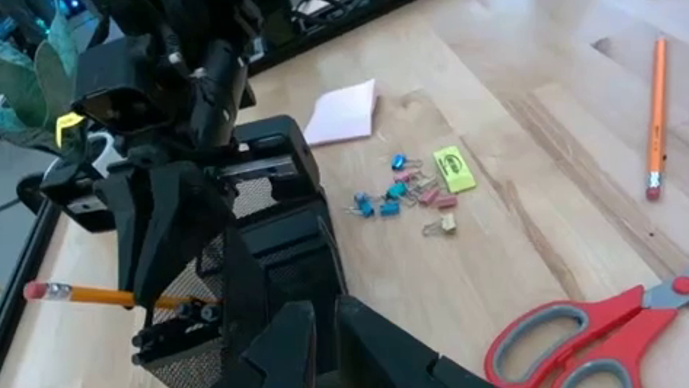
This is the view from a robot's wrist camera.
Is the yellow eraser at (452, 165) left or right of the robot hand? Relative to the gripper, the yellow eraser at (452, 165) is on the right.
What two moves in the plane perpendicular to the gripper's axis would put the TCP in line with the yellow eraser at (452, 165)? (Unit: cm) To line the gripper up with the yellow eraser at (452, 165) in its own frame, it should move 13.4 cm to the right and 2.8 cm down.
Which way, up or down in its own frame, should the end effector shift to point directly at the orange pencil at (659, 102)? To aim directly at the orange pencil at (659, 102), the end effector must shift, in its own frame, up.
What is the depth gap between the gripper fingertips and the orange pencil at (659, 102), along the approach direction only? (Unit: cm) The approach depth from the fingertips to the orange pencil at (659, 102) is about 25.5 cm.
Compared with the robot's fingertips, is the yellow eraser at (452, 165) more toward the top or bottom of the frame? The yellow eraser at (452, 165) is closer to the top edge than the robot's fingertips.
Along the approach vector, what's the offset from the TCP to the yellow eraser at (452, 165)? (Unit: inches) In the gripper's forward direction, the gap from the tips to the yellow eraser at (452, 165) measures 11.4 in.
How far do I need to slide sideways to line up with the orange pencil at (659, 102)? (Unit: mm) Laterally, the orange pencil at (659, 102) lies away from the gripper tips by 267 mm to the right.
